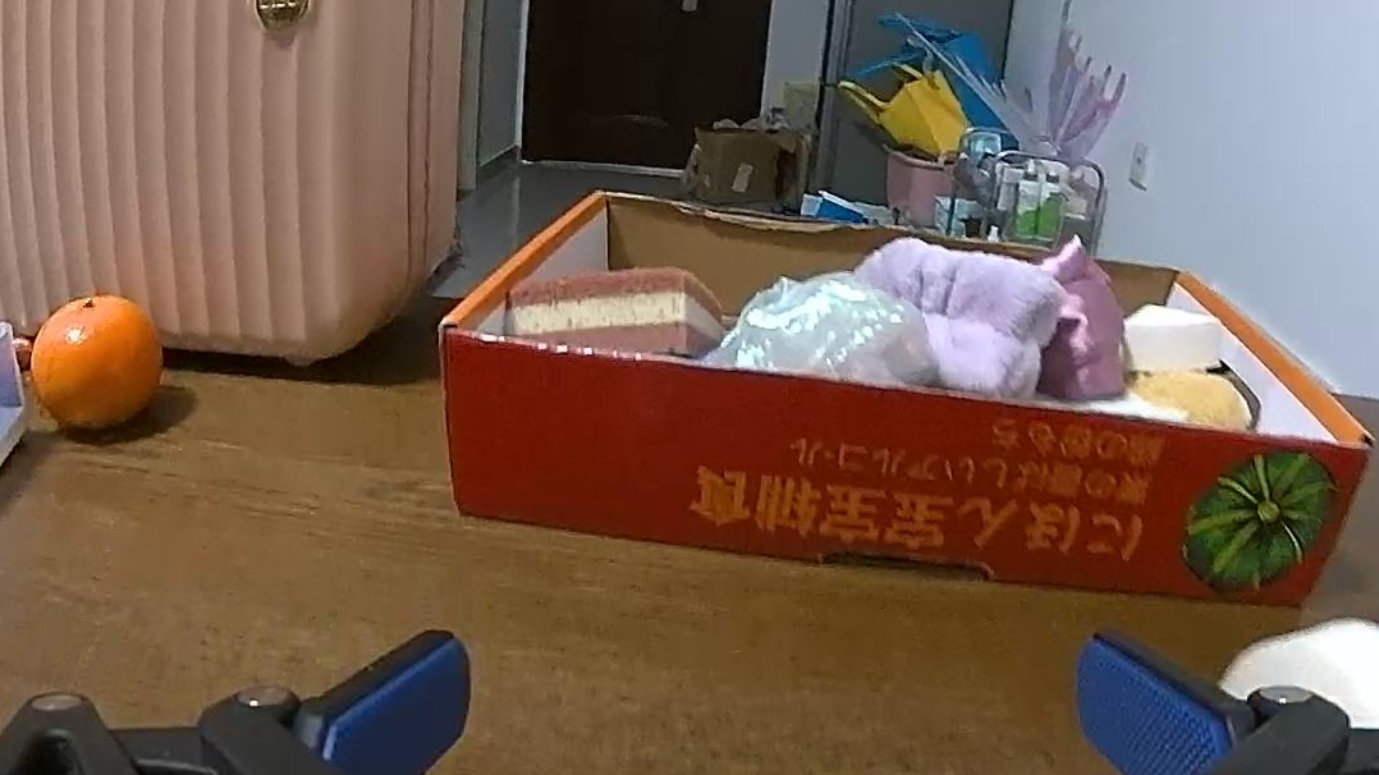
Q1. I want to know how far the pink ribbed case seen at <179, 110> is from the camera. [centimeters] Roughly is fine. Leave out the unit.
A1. 35

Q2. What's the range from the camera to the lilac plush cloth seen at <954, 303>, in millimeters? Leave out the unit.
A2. 340

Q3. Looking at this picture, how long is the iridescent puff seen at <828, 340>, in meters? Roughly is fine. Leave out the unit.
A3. 0.06

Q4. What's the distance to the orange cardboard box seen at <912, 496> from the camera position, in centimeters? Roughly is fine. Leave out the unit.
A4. 31

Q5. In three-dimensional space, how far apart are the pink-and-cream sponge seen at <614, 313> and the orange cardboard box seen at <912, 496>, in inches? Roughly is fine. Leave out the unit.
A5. 5

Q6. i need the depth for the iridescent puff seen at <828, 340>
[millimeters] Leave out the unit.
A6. 306

